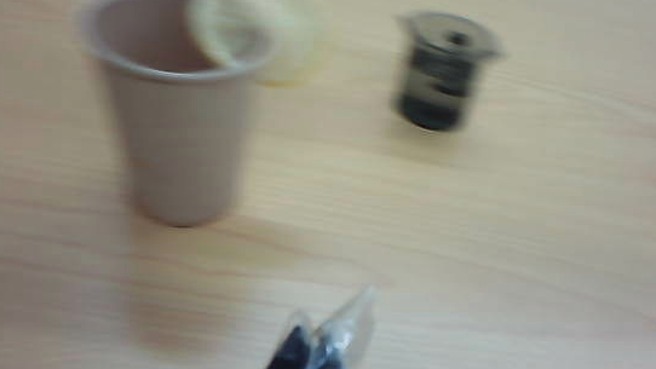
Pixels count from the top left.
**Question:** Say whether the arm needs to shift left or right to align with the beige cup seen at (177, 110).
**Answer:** left

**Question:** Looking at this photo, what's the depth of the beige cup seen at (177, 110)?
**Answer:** 212 mm

